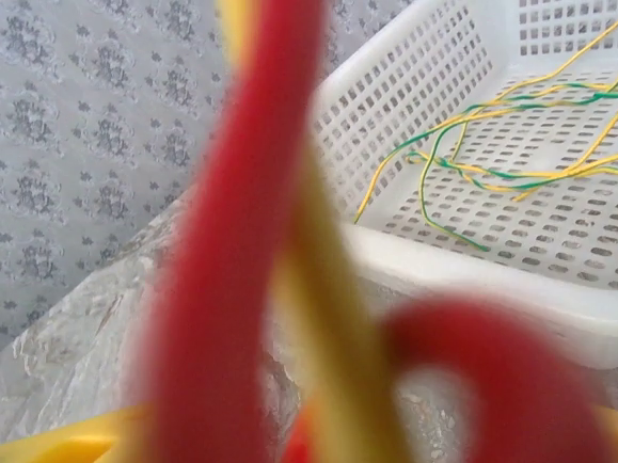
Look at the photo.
Question: The white basket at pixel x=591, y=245, left or right of the fingertips, and how much in mm?
Answer: right: 143 mm

Question: Looking down the gripper's axis, how far ahead of the tips is the white basket in mm?
Answer: approximately 147 mm

